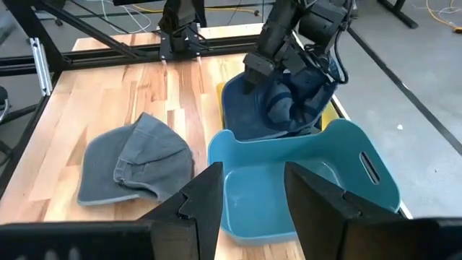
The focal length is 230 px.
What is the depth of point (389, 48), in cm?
236.4
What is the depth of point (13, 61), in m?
0.713
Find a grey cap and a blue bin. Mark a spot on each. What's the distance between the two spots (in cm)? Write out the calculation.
Grey cap: pixel (138, 156), depth ≈ 49.2 cm
Blue bin: pixel (326, 152), depth ≈ 48.0 cm
Difference in the image plane ≈ 39.1 cm
Depth difference = 49.2 - 48.0 = 1.2 cm
Straight-line distance = √(difference in the image plane² + depth difference²) = √(39.1² + 1.2²) = 39.1 cm
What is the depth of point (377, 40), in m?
2.455
